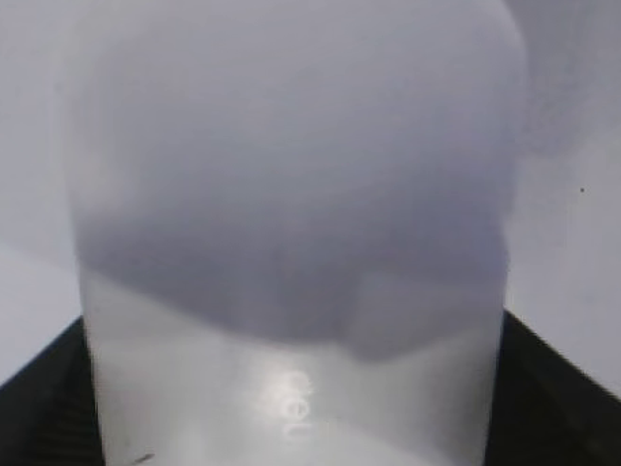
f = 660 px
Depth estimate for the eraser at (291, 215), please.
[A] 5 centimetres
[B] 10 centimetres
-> [B] 10 centimetres
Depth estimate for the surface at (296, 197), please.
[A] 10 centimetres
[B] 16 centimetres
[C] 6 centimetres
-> [A] 10 centimetres
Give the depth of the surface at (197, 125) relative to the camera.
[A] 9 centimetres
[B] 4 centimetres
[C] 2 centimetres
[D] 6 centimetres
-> [A] 9 centimetres
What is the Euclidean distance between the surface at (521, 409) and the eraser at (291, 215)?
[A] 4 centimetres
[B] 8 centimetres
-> [A] 4 centimetres
